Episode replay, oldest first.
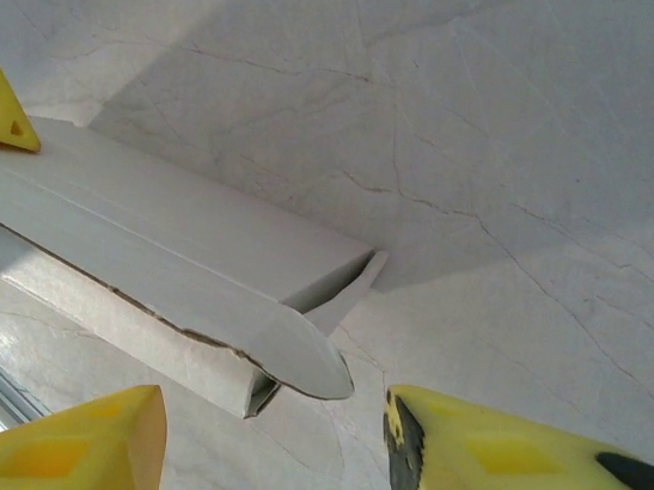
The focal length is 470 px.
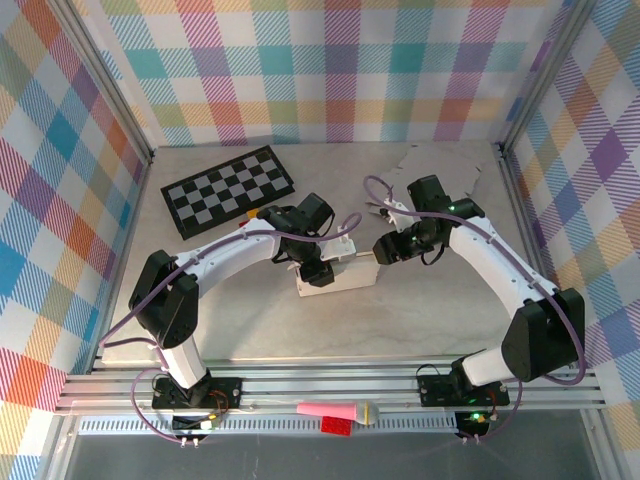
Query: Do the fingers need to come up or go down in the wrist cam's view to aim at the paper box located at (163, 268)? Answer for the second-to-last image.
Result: up
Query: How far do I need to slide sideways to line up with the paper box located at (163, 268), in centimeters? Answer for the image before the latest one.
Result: left 2.8
